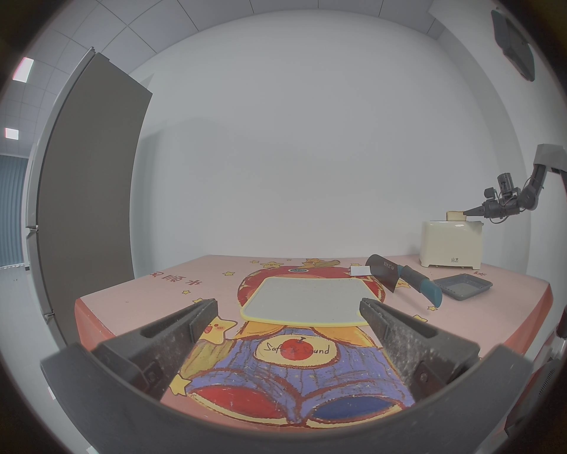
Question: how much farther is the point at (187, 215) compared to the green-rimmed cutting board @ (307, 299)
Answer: 35.0 centimeters

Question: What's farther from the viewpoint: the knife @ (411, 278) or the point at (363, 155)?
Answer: the point at (363, 155)

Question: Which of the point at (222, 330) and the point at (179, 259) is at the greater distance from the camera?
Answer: the point at (179, 259)

